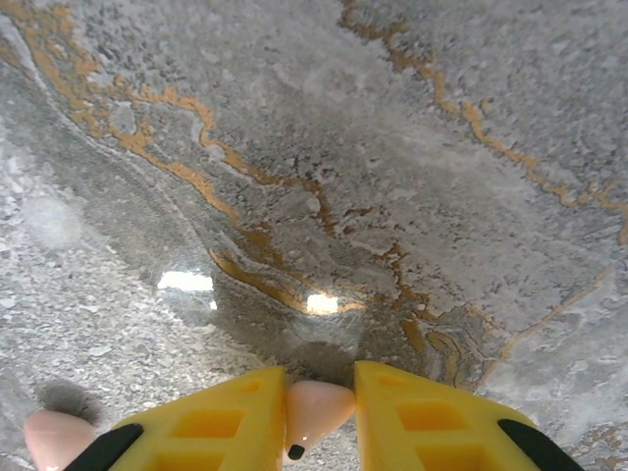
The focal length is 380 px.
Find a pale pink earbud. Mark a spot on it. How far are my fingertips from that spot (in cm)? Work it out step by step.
Where the fingertips would meet: at (319, 380), depth: about 9.4 cm
Pale pink earbud: at (319, 406), depth: about 8.6 cm
Ahead = object depth - fingertip depth = 8.6 - 9.4 = -0.8 cm
Right of the fingertips: about 0.0 cm
Down from the fingertips: about 0.3 cm
Straight-line distance = sqrt(ahead^2 + right^2 + down^2) = sqrt((-0.8)^2 + 0.0^2 + 0.3^2) = 0.9 cm
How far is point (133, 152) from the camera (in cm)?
7.0
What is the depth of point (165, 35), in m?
0.061
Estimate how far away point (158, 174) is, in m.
0.071
